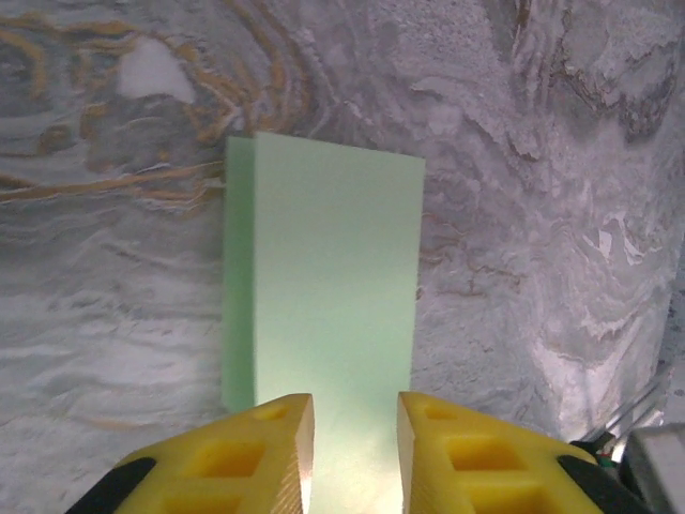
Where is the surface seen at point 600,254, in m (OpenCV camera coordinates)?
(0.216, -0.003, 0.355)

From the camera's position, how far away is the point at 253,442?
2.76 inches

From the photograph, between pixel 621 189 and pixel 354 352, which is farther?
pixel 621 189

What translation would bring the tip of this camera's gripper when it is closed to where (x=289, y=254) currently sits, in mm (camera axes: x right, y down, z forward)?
(-22, -36, 59)

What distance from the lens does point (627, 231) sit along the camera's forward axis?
38.3 cm

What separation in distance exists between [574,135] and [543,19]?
0.275ft

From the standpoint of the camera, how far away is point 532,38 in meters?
0.236

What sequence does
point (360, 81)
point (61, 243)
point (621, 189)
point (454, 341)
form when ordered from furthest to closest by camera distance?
point (621, 189), point (454, 341), point (360, 81), point (61, 243)

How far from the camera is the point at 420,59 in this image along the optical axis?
0.617ft

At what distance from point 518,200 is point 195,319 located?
0.203 meters

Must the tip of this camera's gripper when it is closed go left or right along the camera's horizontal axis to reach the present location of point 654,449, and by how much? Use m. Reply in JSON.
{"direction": "right", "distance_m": 0.080}

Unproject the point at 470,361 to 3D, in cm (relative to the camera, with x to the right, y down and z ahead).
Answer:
(7.7, 6.5, 26.2)

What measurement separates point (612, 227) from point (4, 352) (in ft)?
1.343

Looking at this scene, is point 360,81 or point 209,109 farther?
point 360,81

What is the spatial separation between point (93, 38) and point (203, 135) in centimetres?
3.8

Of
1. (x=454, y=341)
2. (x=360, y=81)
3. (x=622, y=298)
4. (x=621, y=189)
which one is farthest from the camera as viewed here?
(x=622, y=298)

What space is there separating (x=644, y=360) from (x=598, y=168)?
0.308 meters

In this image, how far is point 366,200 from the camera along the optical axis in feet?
0.557

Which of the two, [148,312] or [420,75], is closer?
[148,312]

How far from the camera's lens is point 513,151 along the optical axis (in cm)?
24.6

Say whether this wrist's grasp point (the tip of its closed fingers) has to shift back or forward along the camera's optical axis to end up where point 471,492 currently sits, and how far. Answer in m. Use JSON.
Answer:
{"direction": "back", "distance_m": 0.037}

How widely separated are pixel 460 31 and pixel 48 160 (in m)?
0.181

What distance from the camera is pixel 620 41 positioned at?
0.987 feet

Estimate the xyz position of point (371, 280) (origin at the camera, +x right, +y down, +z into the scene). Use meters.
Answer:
(0.010, 0.010, 0.180)

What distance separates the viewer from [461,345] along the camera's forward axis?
0.830 ft

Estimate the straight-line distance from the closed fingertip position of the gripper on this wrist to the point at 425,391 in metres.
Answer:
0.159

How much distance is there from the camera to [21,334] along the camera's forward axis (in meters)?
0.118
